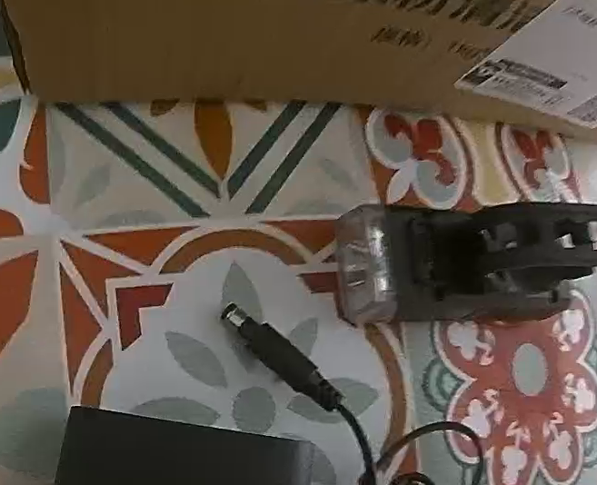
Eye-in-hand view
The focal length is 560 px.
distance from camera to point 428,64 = 146 mm
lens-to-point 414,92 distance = 160 mm
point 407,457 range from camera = 143 mm
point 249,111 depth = 159 mm
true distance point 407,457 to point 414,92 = 103 mm
